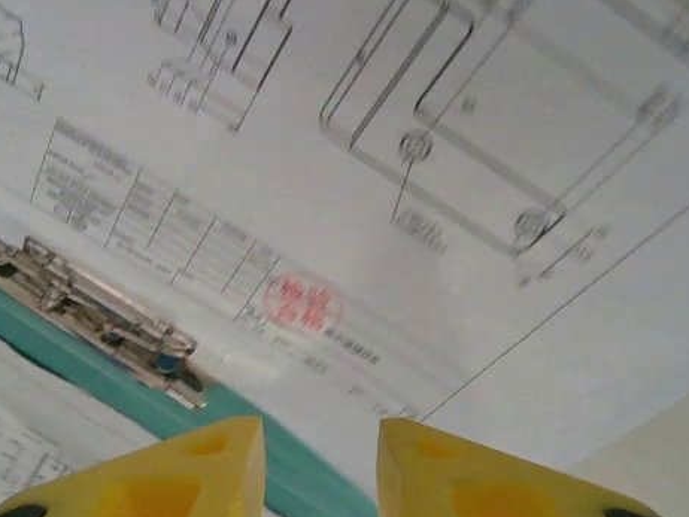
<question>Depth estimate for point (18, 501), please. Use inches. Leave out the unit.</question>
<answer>2.5</answer>
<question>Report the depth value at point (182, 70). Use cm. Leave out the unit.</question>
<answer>15.1</answer>
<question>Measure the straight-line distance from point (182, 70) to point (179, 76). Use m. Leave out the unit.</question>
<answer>0.002</answer>
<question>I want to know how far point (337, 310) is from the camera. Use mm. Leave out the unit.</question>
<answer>184</answer>
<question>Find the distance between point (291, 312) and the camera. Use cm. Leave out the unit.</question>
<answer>18.9</answer>
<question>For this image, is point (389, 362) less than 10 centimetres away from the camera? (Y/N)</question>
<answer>N</answer>
